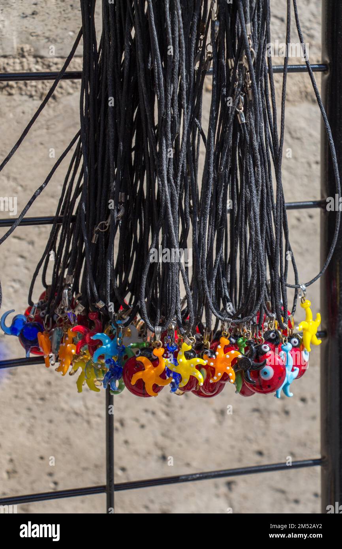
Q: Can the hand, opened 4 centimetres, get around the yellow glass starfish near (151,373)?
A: yes
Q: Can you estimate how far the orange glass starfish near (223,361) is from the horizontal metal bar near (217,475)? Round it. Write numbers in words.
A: fourteen centimetres
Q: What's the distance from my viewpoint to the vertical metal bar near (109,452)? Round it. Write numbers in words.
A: fifty-six centimetres
